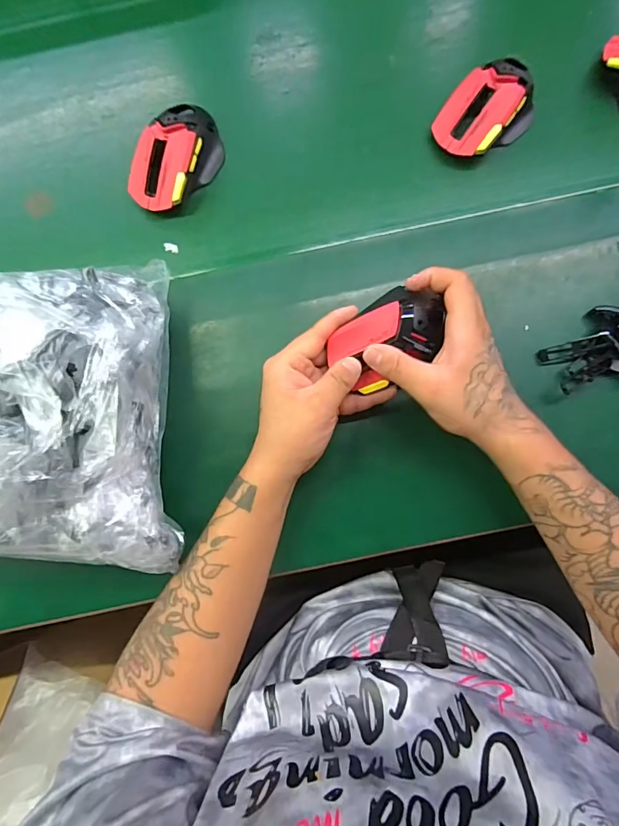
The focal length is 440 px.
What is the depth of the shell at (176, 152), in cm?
43.9
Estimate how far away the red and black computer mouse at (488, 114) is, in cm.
42.8
